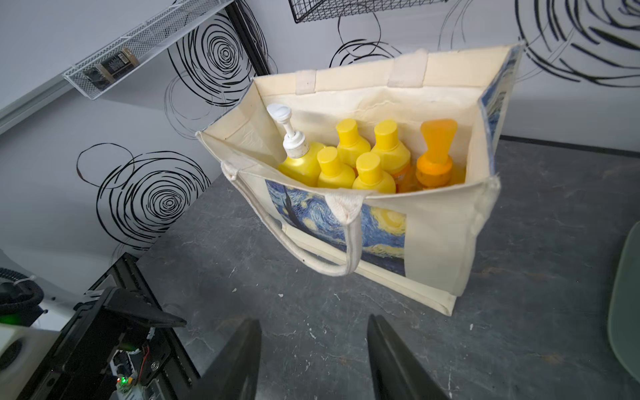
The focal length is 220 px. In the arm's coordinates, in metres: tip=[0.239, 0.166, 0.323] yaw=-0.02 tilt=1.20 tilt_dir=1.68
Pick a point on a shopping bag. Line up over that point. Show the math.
Shopping bag: at (432, 225)
Going straight down, the gripper lands at: (383, 385)
Error right in the image ≈ 0.085 m
Error up in the image ≈ 0.099 m
Image right, in the arm's axes = (cos(yaw), sin(yaw)) = (cos(-0.02), sin(-0.02)) = (1.000, -0.020)
Image up, in the arm's axes = (-sin(yaw), cos(yaw)) = (0.020, 1.000)
Move = error right · image right + error up · image up = 0.085 · (1.000, -0.020) + 0.099 · (0.020, 1.000) = (0.087, 0.097) m
Goal = tip + move = (0.239, 0.166) + (0.087, 0.097) = (0.326, 0.263) m
Length of the move = √(0.087² + 0.097²) = 0.130 m
Lined up before moving (within 0.02 m)? 0.130 ≥ 0.02, so no
